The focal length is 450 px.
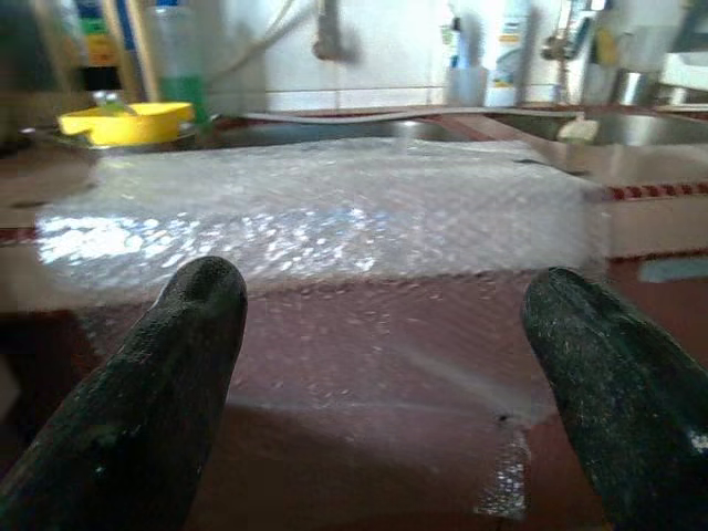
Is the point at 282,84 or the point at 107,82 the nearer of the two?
the point at 107,82

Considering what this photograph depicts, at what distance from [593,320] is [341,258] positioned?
1.012 ft

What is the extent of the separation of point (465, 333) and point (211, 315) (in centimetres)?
39.7

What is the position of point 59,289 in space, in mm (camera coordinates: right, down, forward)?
(-250, 19, 371)

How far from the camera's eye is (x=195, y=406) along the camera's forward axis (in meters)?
0.07

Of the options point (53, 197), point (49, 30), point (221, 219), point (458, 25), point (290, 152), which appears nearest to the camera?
point (221, 219)

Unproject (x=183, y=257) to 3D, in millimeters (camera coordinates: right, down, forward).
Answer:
(-143, -7, 364)

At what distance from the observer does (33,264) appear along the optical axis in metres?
0.37

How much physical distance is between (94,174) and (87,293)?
0.490 ft

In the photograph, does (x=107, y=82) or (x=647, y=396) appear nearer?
(x=647, y=396)

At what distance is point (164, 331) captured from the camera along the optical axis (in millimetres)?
70

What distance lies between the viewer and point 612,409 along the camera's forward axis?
70 millimetres

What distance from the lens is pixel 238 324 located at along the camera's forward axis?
0.10m

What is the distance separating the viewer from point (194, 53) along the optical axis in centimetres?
66.6

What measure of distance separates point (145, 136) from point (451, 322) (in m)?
0.41

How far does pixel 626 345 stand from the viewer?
69 mm

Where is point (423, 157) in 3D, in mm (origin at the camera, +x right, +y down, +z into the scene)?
(71, -116, 474)

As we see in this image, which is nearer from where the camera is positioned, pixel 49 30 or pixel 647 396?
pixel 647 396

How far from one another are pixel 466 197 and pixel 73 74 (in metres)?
0.60

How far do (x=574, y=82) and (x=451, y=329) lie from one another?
736mm

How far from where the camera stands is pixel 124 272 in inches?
14.22

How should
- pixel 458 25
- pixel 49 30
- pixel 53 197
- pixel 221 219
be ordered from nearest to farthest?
pixel 221 219, pixel 53 197, pixel 49 30, pixel 458 25

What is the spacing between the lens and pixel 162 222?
0.36 meters
